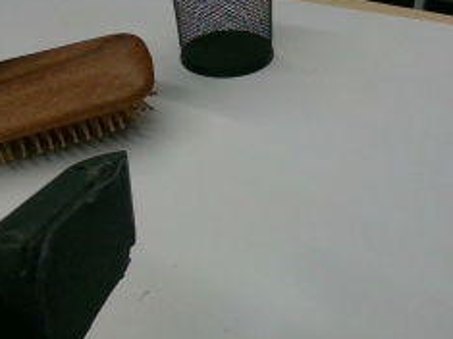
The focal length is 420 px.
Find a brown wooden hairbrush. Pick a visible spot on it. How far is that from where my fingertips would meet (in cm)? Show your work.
Where the fingertips would meet: at (310, 168), depth ≈ 11.2 cm
Brown wooden hairbrush: at (56, 97), depth ≈ 25.0 cm
Forward = object depth - fingertip depth = 25.0 - 11.2 = 13.8 cm
Right of the fingertips ≈ -14.0 cm
Down from the fingertips ≈ -3.4 cm
Straight-line distance = √(forward² + right² + down²) = √(13.8² + (-14.0)² + (-3.4)²) = 19.9 cm
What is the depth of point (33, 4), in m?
0.48
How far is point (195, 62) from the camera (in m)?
0.35
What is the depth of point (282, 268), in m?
0.20
